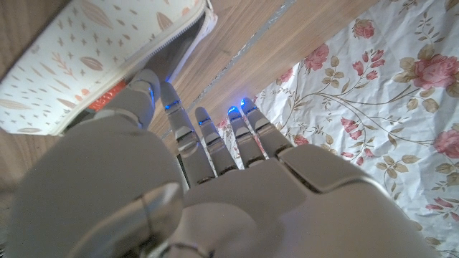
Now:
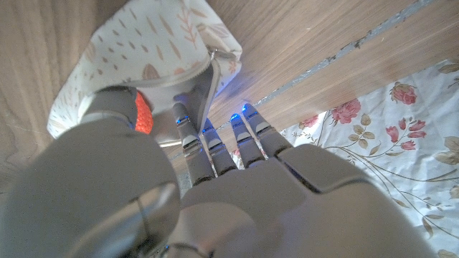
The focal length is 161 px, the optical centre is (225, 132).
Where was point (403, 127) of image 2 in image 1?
[366, 60]
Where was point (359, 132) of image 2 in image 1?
[330, 74]
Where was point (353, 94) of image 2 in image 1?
[320, 38]
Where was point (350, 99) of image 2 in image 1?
[319, 45]
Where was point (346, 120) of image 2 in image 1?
[318, 65]
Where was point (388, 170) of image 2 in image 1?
[358, 101]
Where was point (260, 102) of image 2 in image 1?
[239, 54]
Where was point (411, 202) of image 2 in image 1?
[378, 124]
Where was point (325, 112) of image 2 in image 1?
[299, 63]
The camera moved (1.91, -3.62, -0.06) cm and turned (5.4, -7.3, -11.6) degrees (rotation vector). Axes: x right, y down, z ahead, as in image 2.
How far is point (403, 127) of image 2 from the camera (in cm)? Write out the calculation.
In image 1: (366, 60)
Lens distortion: small, but non-square pixels can throw off triangulation
Depth ≈ 31.8 cm
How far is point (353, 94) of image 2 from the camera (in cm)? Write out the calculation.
In image 1: (320, 38)
Lens distortion: small, but non-square pixels can throw off triangulation
Depth ≈ 34.4 cm
